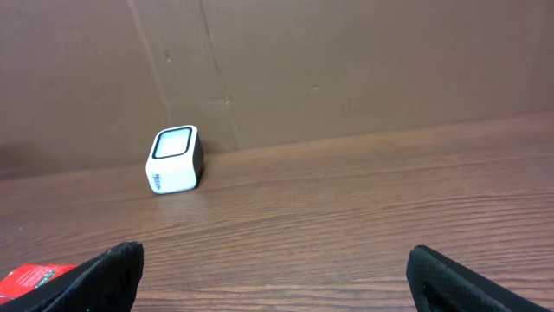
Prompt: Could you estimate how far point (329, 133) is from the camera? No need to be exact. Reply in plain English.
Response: Seen from the camera, point (329, 133) lies at a depth of 62 centimetres.

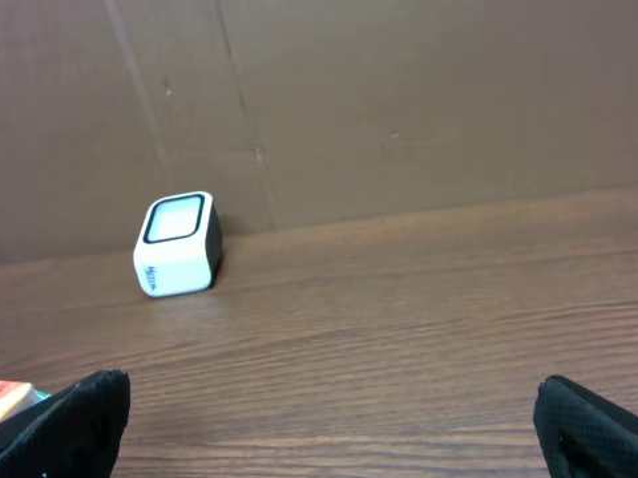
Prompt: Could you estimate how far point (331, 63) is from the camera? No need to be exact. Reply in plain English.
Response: Seen from the camera, point (331, 63) lies at a depth of 54 centimetres.

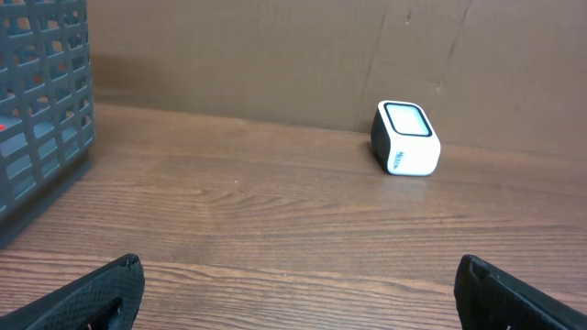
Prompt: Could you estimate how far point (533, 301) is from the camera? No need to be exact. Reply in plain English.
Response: Seen from the camera, point (533, 301) lies at a depth of 7 centimetres.

